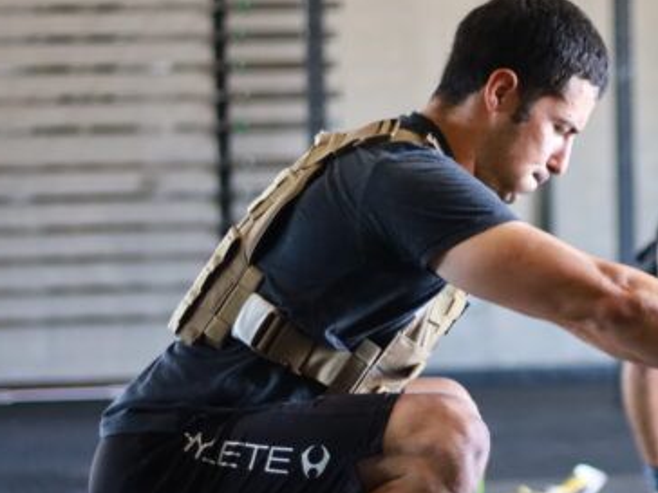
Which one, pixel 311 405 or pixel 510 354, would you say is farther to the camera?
pixel 510 354

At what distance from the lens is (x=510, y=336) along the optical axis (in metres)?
8.65

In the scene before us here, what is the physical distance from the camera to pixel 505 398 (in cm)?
803

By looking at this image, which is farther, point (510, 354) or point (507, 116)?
point (510, 354)

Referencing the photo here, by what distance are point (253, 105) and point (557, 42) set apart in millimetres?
6392

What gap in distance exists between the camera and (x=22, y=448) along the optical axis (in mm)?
6588

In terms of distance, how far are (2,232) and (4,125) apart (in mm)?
475

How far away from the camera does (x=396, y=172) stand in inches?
80.2

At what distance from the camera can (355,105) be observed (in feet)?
28.3

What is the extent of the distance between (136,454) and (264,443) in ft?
0.59

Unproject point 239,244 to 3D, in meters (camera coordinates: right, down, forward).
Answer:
(-0.11, 0.00, 2.25)

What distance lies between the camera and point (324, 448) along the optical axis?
2.19m

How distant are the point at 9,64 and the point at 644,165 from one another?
115 inches

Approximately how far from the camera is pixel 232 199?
332 inches

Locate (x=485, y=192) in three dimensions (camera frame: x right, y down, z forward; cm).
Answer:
(17, -6, 201)

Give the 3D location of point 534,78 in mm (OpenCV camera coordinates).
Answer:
(239, -197, 2148)

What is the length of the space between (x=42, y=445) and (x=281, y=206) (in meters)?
4.64

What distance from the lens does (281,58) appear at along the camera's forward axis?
843cm

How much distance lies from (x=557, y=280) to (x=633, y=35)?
21.9ft

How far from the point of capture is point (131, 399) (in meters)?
2.35
